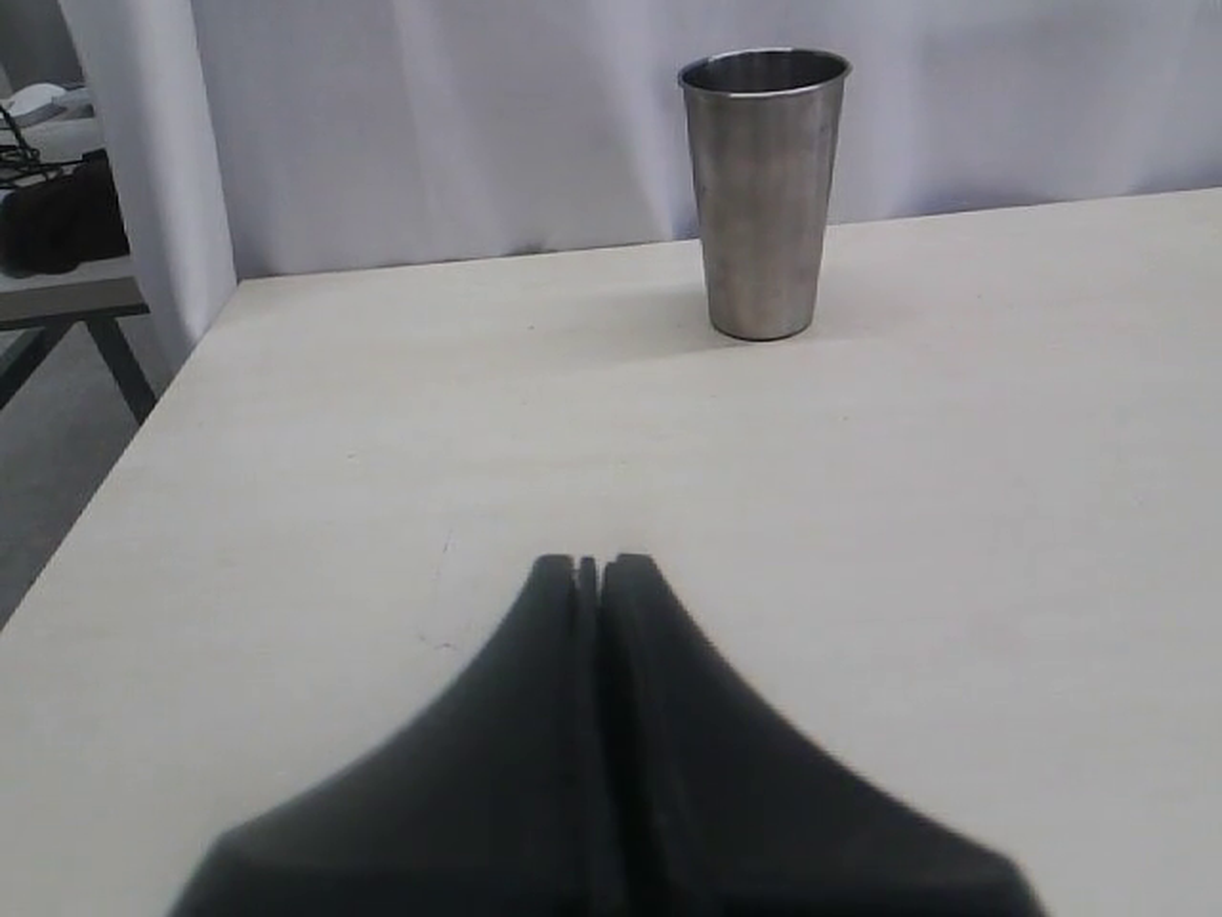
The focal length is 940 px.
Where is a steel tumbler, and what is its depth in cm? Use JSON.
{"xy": [766, 191], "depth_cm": 50.7}
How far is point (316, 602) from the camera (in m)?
0.415
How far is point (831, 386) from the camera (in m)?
0.513
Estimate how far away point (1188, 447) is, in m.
0.438
